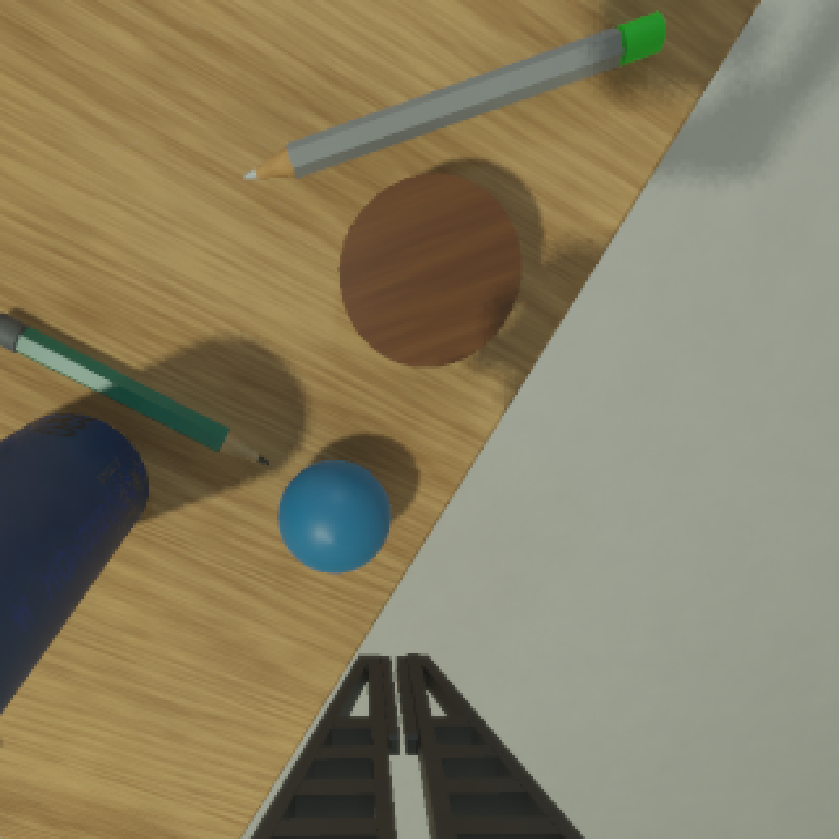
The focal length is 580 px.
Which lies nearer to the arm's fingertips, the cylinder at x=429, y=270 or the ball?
The ball.
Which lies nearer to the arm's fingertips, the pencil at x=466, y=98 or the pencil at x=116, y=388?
The pencil at x=116, y=388.
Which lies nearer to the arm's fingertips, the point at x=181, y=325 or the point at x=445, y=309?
The point at x=445, y=309.
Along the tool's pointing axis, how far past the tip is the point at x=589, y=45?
10.0 cm.
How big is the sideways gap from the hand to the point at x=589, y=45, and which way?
Right: 6.2 cm.
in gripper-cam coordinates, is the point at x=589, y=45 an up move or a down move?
Up.
